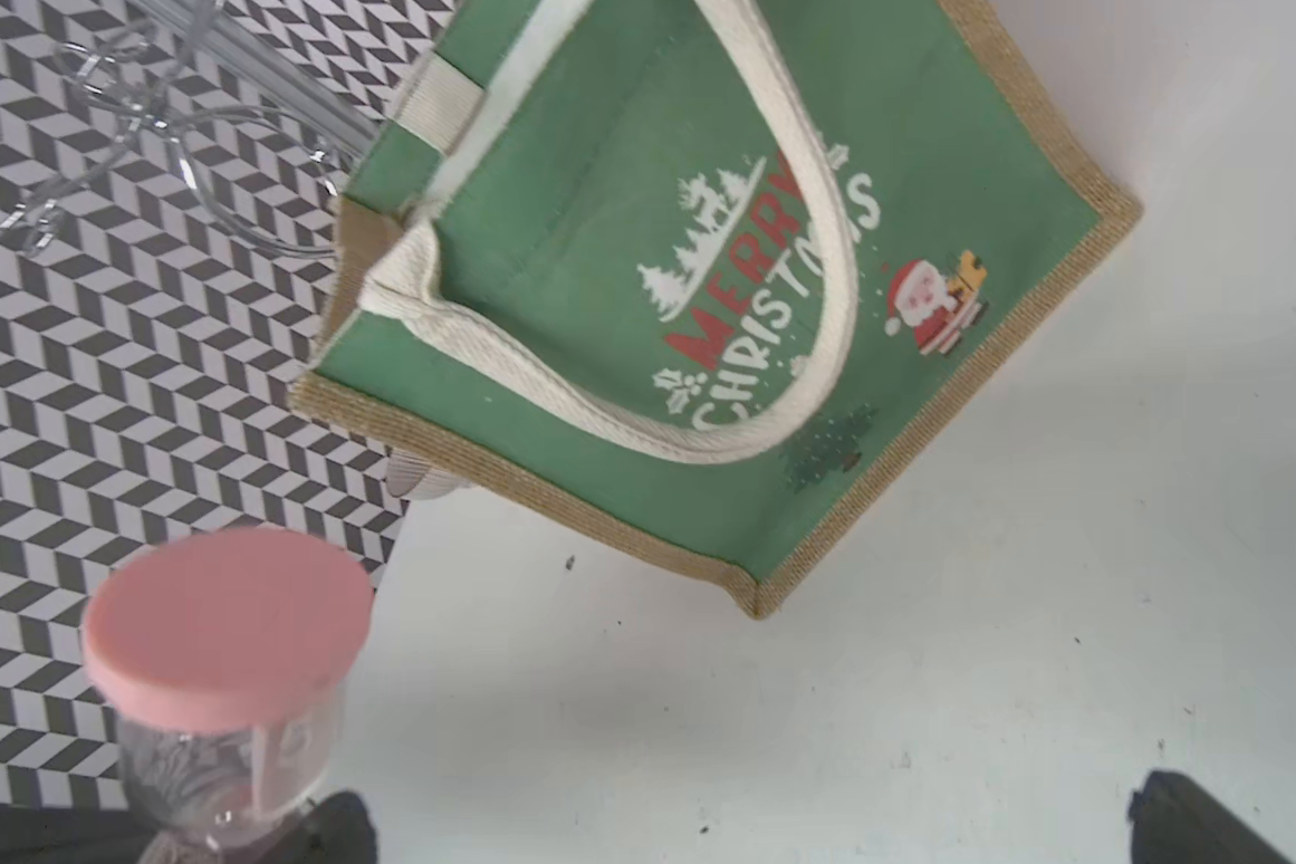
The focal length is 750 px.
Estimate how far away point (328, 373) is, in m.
0.25
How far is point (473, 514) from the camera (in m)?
0.64
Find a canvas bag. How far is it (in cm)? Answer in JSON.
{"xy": [625, 192], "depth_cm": 23.9}
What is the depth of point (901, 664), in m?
0.32
